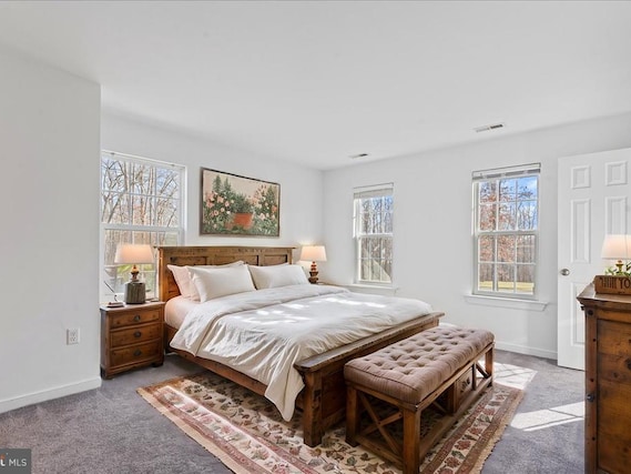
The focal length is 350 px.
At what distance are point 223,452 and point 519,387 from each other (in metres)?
2.42

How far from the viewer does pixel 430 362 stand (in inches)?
83.0

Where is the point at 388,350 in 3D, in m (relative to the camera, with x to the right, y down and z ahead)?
(0.50, 0.77, 2.37)

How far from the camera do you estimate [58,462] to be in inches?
72.7

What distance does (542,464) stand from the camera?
1906mm

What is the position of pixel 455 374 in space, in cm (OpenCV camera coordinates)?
(88, 86, 220)

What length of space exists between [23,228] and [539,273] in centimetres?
479

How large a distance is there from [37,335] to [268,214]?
2981 millimetres

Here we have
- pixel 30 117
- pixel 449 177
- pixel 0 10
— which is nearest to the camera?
pixel 0 10

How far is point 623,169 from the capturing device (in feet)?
10.7

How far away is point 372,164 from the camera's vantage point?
17.3ft

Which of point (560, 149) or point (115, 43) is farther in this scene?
point (560, 149)

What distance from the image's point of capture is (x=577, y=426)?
7.52ft

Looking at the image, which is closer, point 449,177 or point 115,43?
point 115,43

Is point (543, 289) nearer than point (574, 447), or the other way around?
point (574, 447)

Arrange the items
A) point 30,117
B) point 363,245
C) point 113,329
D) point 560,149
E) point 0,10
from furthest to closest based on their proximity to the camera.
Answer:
point 363,245 → point 560,149 → point 113,329 → point 30,117 → point 0,10

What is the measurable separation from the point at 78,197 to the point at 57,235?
34 centimetres

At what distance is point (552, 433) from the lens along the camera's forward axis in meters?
2.22

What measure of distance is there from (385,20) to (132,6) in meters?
1.41

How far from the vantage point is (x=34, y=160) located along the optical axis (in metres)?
2.51

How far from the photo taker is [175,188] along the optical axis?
3987 mm

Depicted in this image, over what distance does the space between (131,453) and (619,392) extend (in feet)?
8.01

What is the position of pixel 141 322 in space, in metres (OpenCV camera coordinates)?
(-1.61, 0.79, 3.18)
